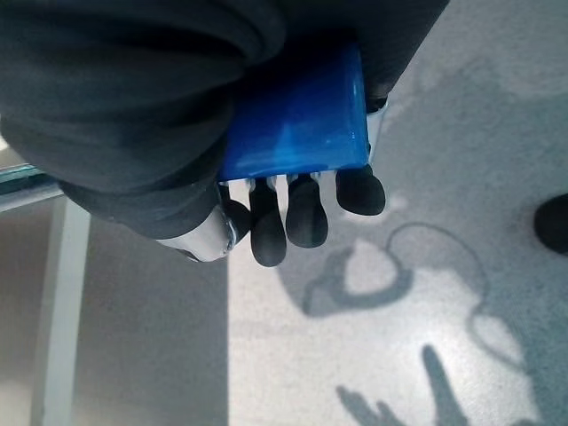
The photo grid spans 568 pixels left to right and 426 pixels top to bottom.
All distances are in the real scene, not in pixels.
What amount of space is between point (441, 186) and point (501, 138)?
7.3 cm

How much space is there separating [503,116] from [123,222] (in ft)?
1.207

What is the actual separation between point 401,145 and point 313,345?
25.0 centimetres

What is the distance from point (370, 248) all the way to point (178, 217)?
27.6 cm

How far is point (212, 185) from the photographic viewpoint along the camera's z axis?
8.3 cm

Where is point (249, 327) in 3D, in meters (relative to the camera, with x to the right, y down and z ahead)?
(-0.027, 0.128, 0.357)

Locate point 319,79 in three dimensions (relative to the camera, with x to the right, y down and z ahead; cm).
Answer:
(1.3, -4.1, 7.9)

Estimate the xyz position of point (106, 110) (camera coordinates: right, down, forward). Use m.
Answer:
(-0.024, -0.017, 0.041)

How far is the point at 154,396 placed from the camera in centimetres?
39.5

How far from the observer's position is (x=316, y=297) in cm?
33.2

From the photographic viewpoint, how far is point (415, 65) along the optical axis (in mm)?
328

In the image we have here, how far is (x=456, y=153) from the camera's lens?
30.0cm

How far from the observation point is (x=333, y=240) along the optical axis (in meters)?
0.334

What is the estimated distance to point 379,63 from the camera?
0.287ft

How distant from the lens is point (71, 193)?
70 mm

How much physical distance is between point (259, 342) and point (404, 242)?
0.207 meters

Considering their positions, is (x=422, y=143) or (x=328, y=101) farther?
(x=422, y=143)

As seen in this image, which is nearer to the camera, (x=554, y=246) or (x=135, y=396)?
(x=554, y=246)

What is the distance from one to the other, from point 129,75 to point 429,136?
13.56 inches

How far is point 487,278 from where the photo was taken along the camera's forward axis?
0.897 feet

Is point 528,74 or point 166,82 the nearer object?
point 166,82

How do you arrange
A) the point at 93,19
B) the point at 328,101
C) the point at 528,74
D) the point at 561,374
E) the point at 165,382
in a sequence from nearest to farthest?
1. the point at 93,19
2. the point at 328,101
3. the point at 561,374
4. the point at 528,74
5. the point at 165,382

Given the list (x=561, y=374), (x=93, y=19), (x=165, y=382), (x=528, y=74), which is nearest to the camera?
(x=93, y=19)
